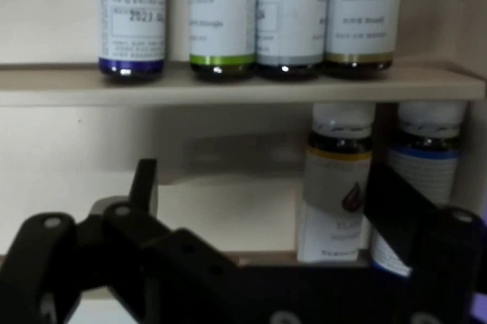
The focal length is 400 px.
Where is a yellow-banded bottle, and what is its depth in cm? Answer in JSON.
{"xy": [335, 221], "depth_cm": 15.2}
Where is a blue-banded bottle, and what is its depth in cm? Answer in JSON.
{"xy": [430, 168], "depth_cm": 14.6}
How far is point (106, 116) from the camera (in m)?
0.163
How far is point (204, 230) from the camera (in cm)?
18.0
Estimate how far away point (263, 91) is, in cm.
13.9
